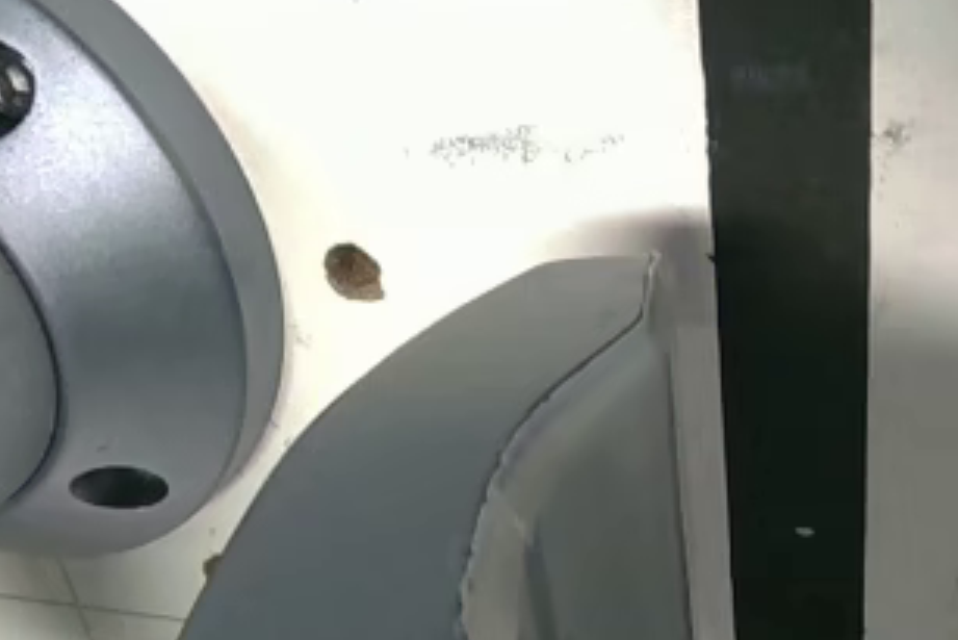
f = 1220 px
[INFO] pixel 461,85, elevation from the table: 0.0cm
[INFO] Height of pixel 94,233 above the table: 1.6cm
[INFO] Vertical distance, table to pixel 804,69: 0.0cm
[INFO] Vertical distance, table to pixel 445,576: 8.4cm
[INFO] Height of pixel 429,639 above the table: 9.0cm
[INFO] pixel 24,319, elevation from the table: 2.4cm
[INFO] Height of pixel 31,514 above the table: 2.1cm
